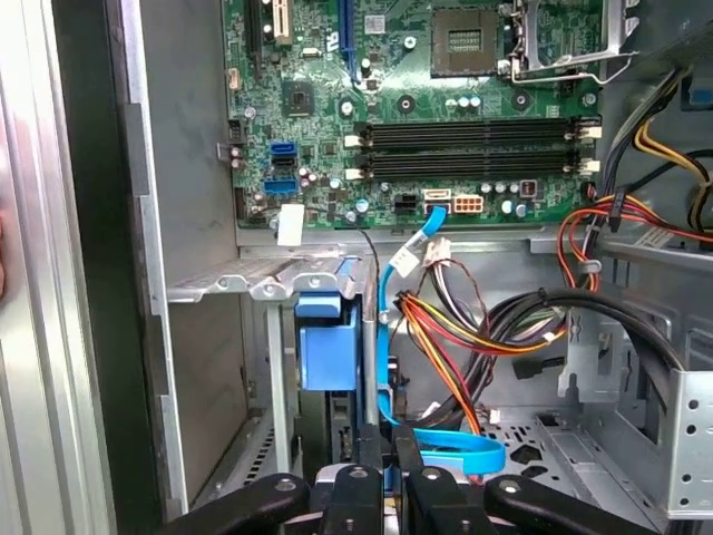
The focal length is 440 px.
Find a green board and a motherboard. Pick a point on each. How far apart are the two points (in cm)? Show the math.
Green board: pixel (402, 71), depth ≈ 28.9 cm
Motherboard: pixel (374, 114), depth ≈ 29.4 cm
Offset in the image plane ≈ 3.2 cm
Depth offset = 29.4 - 28.9 = 0.5 cm
Distance = sqrt(offset in the image plane^2 + depth offset^2) = sqrt(3.2^2 + 0.5^2) = 3.2 cm
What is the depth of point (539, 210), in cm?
29.7
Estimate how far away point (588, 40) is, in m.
0.278
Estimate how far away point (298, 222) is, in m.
0.249
